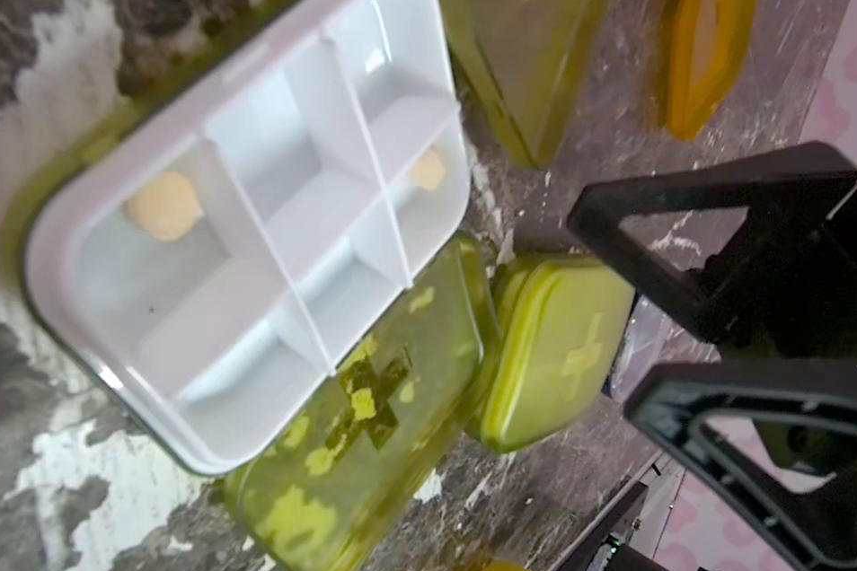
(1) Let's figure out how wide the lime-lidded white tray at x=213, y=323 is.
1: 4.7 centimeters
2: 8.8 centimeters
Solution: 2
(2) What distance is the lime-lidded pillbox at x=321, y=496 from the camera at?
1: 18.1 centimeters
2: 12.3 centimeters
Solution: 1
